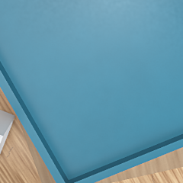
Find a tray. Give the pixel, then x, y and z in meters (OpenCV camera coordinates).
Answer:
[181,14], at (0.056, -0.049, 0.346)

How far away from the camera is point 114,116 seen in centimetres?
37.6

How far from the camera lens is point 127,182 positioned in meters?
0.397

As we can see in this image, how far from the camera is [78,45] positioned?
36.1cm

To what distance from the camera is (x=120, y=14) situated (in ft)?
1.150
